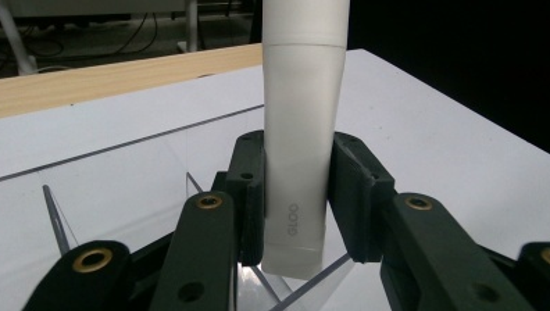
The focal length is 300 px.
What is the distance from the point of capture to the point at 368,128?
0.996 ft

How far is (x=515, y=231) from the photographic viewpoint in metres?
0.235

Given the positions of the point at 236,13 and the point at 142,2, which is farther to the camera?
the point at 236,13

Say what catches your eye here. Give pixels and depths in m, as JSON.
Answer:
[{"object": "tube", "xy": [302, 147], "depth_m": 0.094}]

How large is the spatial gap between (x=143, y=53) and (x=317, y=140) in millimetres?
1667

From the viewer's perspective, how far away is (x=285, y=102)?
0.091 meters

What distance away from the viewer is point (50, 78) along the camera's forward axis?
30.5 cm

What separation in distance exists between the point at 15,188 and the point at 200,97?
222mm

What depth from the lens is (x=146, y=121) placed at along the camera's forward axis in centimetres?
25.2

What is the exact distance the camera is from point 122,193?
0.326ft

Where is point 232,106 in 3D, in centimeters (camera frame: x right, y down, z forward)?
(-4.0, -4.7, 28.9)

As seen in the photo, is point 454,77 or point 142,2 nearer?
point 454,77

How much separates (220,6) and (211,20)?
0.485ft

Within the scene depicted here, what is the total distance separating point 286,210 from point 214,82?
0.799 ft

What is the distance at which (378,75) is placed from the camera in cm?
40.0

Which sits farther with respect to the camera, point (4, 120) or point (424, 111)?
point (424, 111)

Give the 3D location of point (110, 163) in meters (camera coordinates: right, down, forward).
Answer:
(-0.050, 0.002, 0.091)

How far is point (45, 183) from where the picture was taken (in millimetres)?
81
